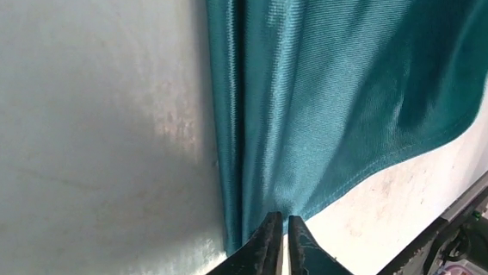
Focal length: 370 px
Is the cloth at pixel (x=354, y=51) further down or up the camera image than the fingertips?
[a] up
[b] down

[a] up

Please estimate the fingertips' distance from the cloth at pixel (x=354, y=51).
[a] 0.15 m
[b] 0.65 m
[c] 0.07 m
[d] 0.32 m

[c] 0.07 m

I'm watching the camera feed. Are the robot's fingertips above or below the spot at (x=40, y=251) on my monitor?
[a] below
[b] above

[b] above

